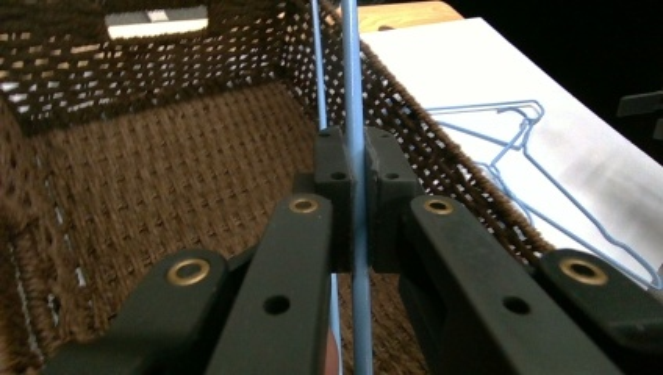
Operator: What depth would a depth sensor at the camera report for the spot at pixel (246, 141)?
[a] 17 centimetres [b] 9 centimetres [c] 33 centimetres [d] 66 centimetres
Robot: c
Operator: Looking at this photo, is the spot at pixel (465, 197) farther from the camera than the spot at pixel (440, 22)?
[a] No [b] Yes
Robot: a
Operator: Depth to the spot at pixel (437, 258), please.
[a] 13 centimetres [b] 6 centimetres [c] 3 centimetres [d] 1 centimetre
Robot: b
